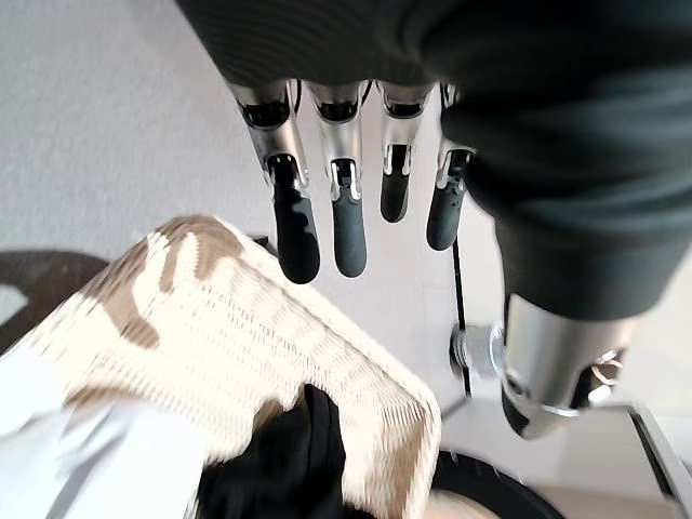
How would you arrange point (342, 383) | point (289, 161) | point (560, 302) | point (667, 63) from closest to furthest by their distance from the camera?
point (667, 63), point (560, 302), point (289, 161), point (342, 383)

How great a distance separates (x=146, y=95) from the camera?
1.066ft

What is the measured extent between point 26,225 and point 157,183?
0.341 ft

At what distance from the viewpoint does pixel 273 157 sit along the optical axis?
11.9 centimetres

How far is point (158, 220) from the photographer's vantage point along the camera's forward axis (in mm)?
315

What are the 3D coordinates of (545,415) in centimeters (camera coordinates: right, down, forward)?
(4.9, 3.5, 8.7)

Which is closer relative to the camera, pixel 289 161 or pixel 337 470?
pixel 289 161

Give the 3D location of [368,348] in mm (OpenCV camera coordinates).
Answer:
(16, 75, 362)

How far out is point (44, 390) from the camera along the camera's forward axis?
0.206 metres

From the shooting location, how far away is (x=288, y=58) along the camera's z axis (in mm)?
70

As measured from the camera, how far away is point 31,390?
0.197m

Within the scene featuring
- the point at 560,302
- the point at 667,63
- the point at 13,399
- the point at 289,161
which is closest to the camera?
the point at 667,63

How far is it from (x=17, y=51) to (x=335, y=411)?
0.419 meters

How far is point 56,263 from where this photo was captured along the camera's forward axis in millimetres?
259

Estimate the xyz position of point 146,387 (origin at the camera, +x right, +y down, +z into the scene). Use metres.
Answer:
(-0.164, 0.086, 0.269)

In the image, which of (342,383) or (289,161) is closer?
(289,161)

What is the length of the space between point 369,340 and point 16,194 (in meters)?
0.317

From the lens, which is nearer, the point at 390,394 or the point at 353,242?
the point at 353,242

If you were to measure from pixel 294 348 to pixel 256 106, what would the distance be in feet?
0.967

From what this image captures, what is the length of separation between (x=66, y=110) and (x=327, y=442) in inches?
14.96

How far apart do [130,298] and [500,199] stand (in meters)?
0.270

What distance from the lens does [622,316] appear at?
6.4 centimetres

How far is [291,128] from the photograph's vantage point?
0.116m
